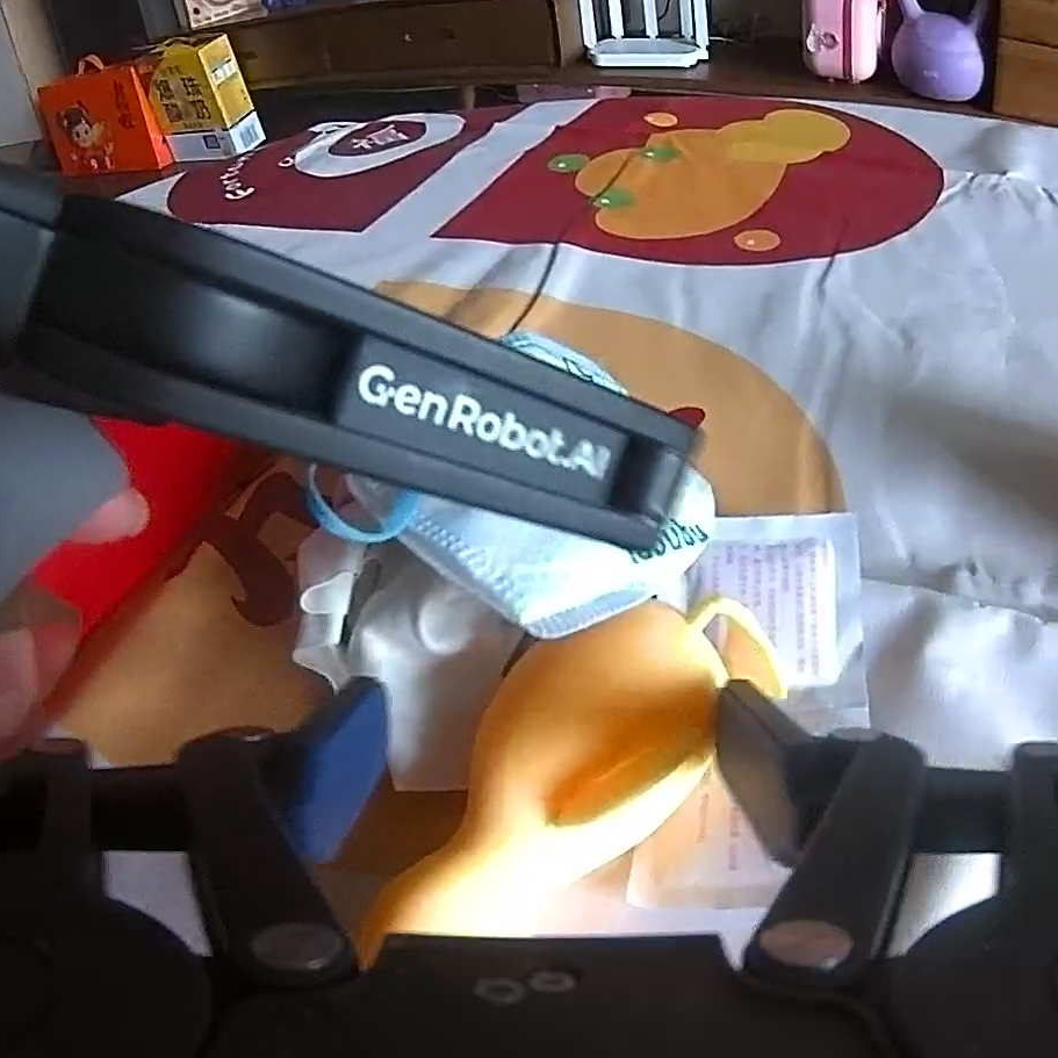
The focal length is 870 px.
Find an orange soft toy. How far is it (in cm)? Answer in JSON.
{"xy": [596, 732], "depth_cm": 15.3}
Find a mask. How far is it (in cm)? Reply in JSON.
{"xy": [545, 581], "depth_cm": 16.2}
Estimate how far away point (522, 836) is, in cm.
14.7
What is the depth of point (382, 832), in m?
0.173
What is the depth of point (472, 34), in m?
1.624
